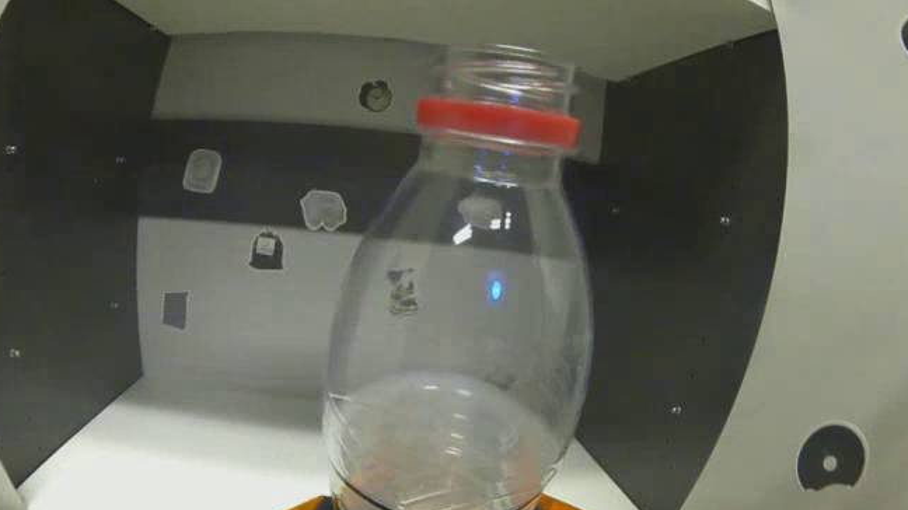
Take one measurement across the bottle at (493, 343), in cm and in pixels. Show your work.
Real size ≈ 5.1 cm
Edges: (333, 329), (590, 353)
Size in pixels = √((590 - 333)² + (353 - 329)²) = 258 px
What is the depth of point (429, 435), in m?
0.081
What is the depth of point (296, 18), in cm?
35.2
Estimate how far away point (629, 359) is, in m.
0.370
